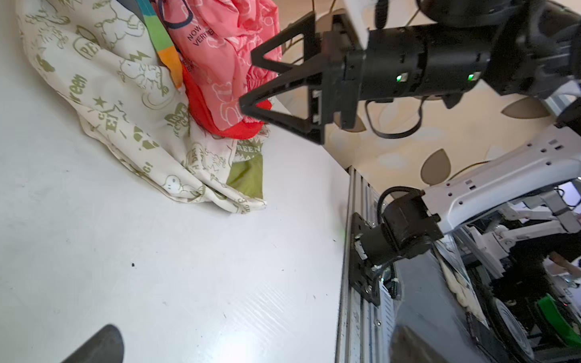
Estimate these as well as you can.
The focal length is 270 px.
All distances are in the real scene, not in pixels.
Point 16,243 and point 319,338 sit about 33.1 centimeters from each other.
The distance of point 420,82 from point 98,362 is about 29.3 centimeters.
In the depth comparison of point 450,349 and point 98,362, the closer one is point 98,362.
